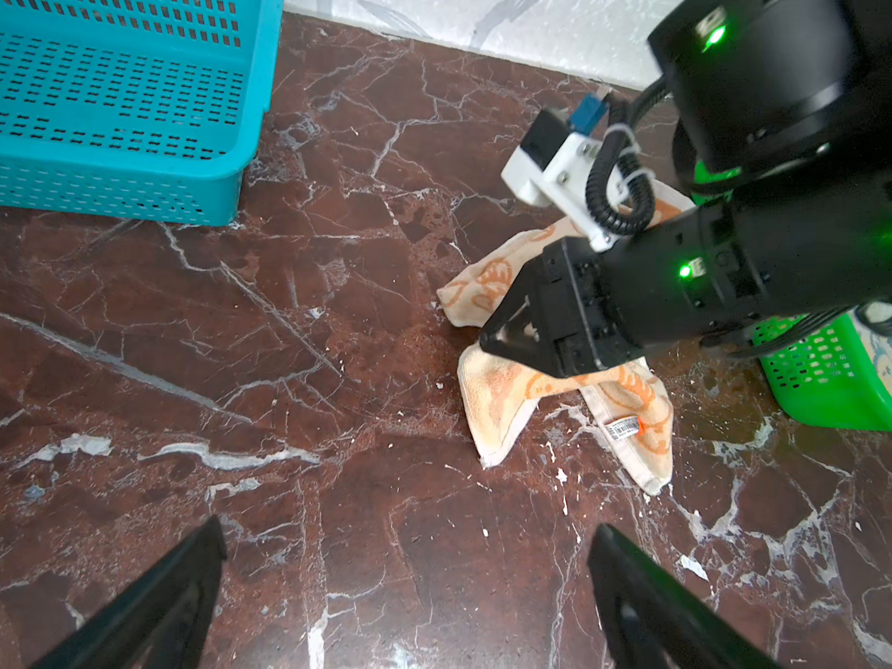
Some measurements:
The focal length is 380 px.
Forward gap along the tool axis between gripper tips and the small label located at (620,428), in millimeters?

~207 mm

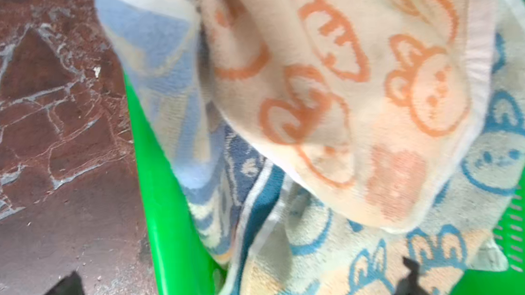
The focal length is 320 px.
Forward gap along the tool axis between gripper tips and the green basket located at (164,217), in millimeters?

~37 mm

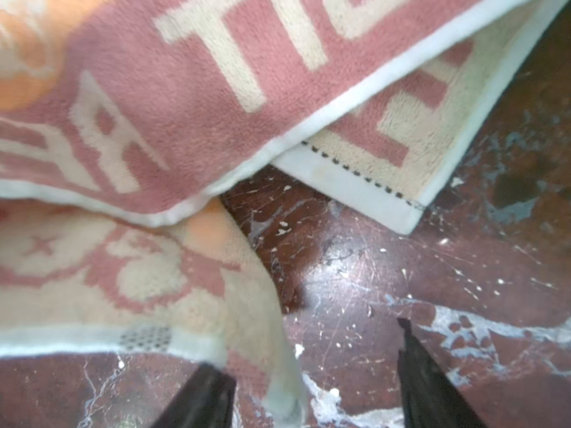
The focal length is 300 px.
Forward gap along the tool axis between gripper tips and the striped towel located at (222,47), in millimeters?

~57 mm

